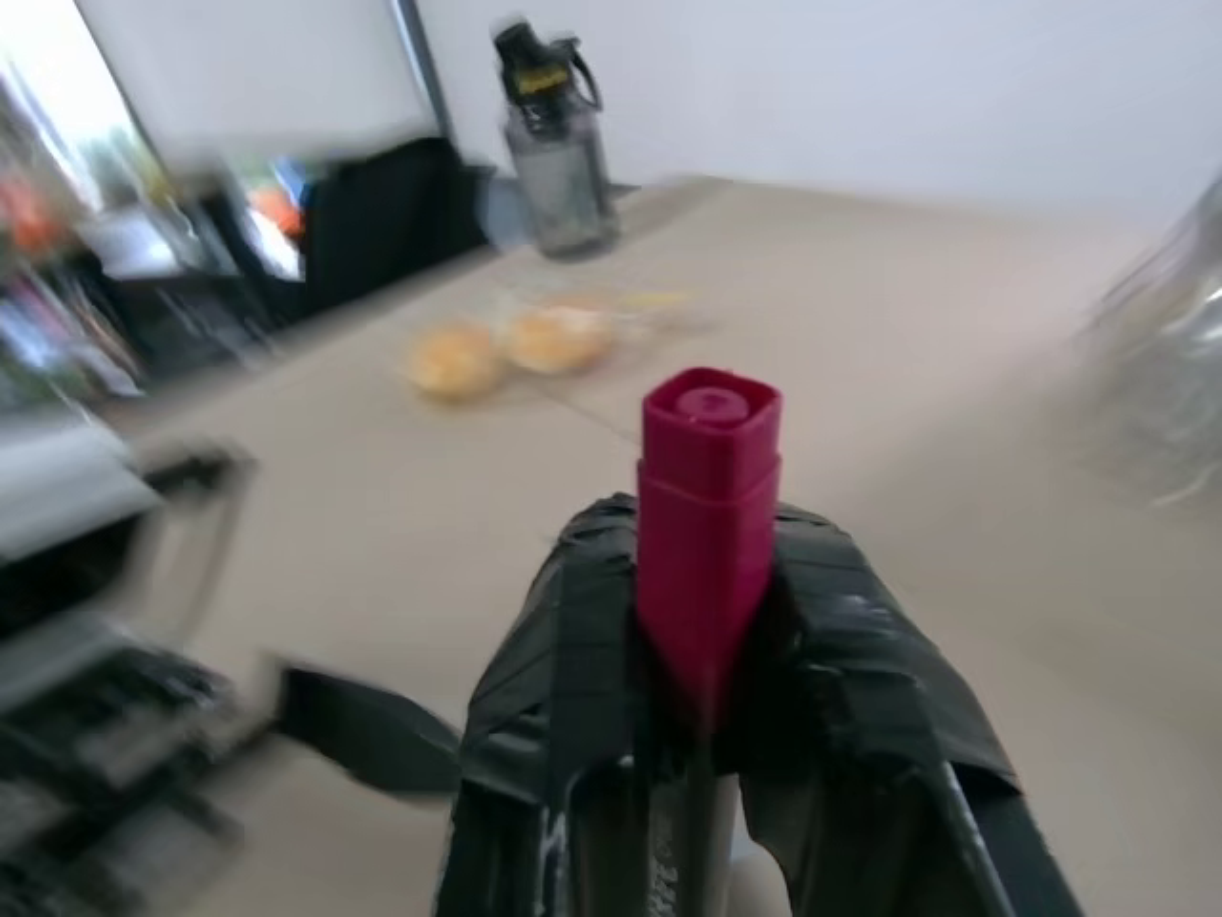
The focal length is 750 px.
- What width must the gripper clear to close on the magenta cap at 707,512 in metres?
= 0.012
- What is the true length of the magenta cap at 707,512, not its size in pixels in metres?
= 0.031
- Please tell me the depth of the magenta cap at 707,512 as seen from the camera. Answer in metres.
= 0.059
